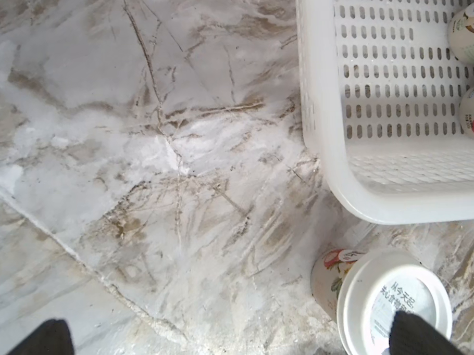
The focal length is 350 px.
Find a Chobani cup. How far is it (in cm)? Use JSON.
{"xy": [364, 284], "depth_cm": 20.7}
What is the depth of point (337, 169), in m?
0.17
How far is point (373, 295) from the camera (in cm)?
20.3
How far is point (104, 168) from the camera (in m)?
0.24
